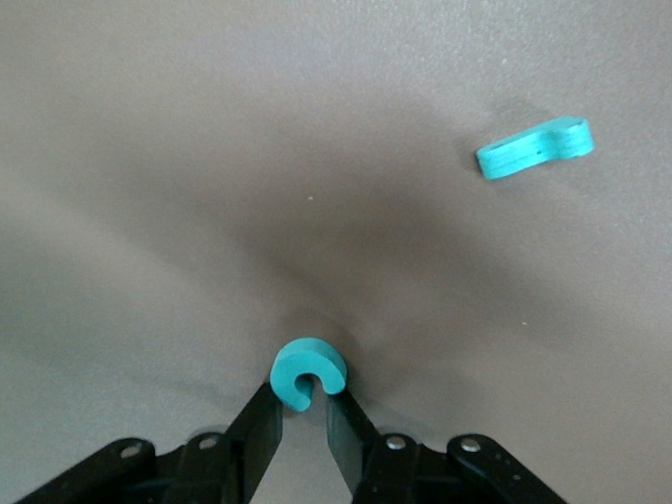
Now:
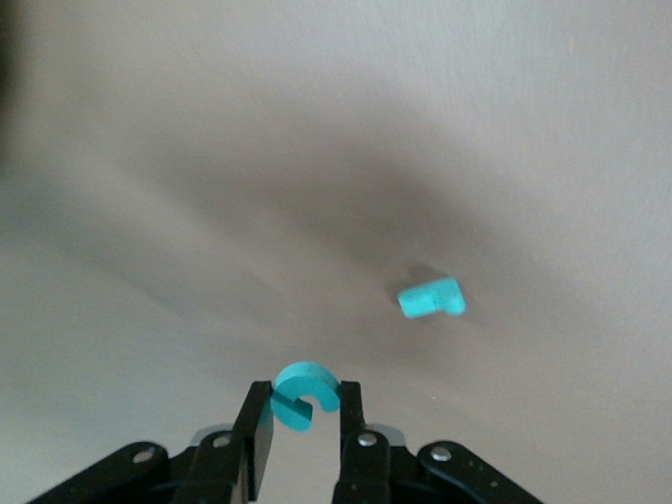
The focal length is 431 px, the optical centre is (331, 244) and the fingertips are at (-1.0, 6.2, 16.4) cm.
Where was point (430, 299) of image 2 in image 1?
[532, 146]
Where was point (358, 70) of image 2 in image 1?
out of view
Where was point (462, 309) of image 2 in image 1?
[589, 149]
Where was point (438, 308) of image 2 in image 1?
[546, 157]
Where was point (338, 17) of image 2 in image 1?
out of view
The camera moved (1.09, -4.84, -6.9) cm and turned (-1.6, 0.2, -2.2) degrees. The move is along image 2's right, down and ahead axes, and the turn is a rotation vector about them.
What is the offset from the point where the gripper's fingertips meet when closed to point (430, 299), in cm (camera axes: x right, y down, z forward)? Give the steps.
Same point in image 1: (532, 146)
Lens distortion: small
Corrected for the turn = (532, 146) rotated by (1.6, -0.2, 2.2) degrees = (535, 141)
Disparity in y = 141 − 299 = -158 px
Pixels from centre = 141 − 244 = -103 px
Depth = (focal length × move down − pixels from centre × move ahead) ÷ disparity = (431 × (-4.84) − (-103) × (-6.9)) ÷ (-158) = (-2086.04 − 710.7) ÷ (-158) = -2796.74 ÷ (-158) = 17.7 cm
Right of the camera = (x − centre x) × depth ÷ focal length = (430 − 331) × 17.7 ÷ 431 = 4.1 cm
Down from the camera = (y − centre y) × depth ÷ focal length = (299 − 244) × 17.7 ÷ 431 = 2.3 cm
From the fingertips = (right, down, depth) − fingertips = (4.1, 2.3, 17.7) − (-1.0, 6.2, 16.4) = (5.1, -3.9, 1.3) cm
Is that point where the fingertips would close? no
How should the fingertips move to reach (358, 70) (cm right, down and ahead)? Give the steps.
Same point in image 1: out of view, so can't triangulate
Estimated depth ≈ 15.6 cm
Right of the camera = (x − centre x) × depth ÷ focal length = (358 − 331) × 15.6 ÷ 431 = 1.0 cm
Down from the camera = (y − centre y) × depth ÷ focal length = (70 − 244) × 15.6 ÷ 431 = -6.3 cm
From the fingertips = (right, down, depth) − fingertips = (1.0, -6.3, 15.6) − (-1.0, 6.2, 16.4) = (2.0, -12.5, -0.8) cm
Is that point where the fingertips would close? no
